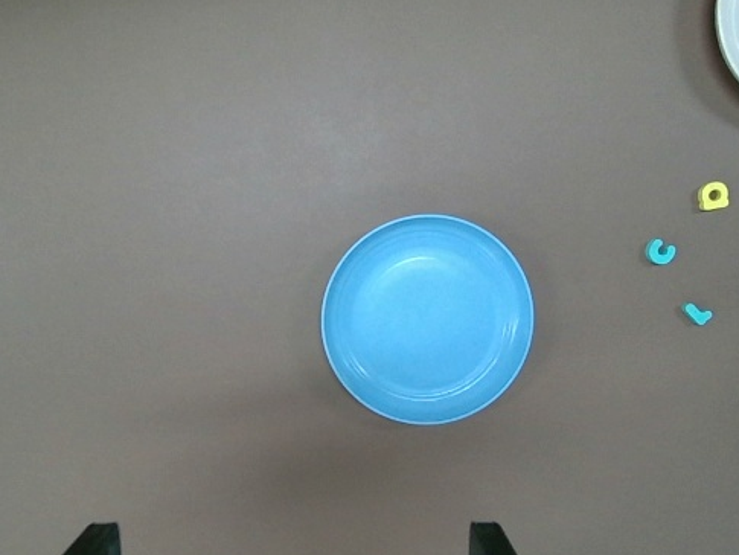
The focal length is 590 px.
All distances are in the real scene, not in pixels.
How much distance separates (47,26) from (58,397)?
35.2cm

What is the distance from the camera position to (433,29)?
0.561 meters

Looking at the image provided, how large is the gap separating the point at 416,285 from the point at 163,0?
0.353 m

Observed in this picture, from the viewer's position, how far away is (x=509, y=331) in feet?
1.861

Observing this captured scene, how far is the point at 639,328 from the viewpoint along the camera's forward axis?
1.926ft

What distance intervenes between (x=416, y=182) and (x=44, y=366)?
1.330ft

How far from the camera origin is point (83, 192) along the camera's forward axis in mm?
552

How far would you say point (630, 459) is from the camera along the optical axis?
0.593 m

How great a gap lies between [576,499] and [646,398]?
0.400 ft

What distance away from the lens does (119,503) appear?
570mm

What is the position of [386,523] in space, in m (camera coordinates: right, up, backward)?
(0.017, -0.249, -0.584)

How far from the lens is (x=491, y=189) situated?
1.878ft

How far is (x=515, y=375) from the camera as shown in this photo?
55.7 cm

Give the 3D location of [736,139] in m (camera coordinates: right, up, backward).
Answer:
(0.345, 0.129, -0.582)

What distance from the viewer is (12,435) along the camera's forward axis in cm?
56.0

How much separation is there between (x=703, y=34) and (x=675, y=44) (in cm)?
2.6

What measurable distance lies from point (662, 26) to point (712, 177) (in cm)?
14.8

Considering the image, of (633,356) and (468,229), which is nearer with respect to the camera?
(468,229)

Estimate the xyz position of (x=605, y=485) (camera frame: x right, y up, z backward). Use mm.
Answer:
(236, -209, -593)
